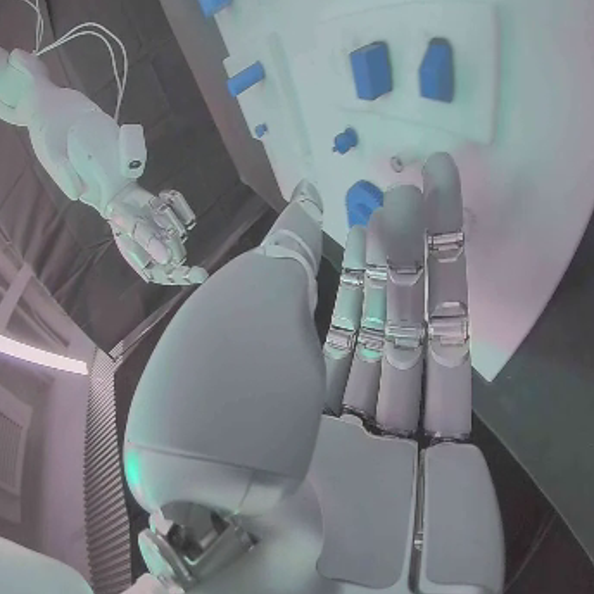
depth to the gear @ 363,201: 17.0 cm
dist the spot at pixel 309,63 to the gear @ 363,201: 9.7 cm
larger camera distance the spot at pixel 309,63 or the spot at pixel 106,285: the spot at pixel 106,285
